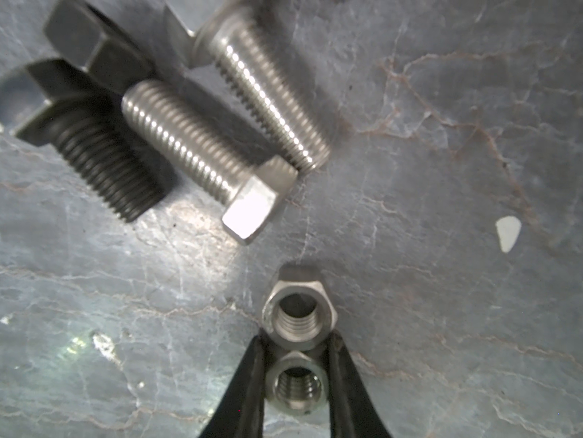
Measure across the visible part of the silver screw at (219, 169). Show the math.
Physical size ≈ 4.8 cm
Endpoints: (122, 99), (273, 209)
Size in pixels = √((273 − 122)² + (209 − 99)²) = 187 px
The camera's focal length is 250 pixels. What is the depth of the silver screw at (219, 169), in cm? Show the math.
Distance = focal length × physical size / size in pixels = 250 × 4.8 / 187 = 6.4 cm
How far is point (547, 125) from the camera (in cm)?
7.9
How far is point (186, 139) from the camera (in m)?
0.065
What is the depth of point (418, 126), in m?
0.079
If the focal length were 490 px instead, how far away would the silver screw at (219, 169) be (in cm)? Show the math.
Distance = focal length × physical size / size in pixels = 490 × 4.8 / 187 = 12.6 cm
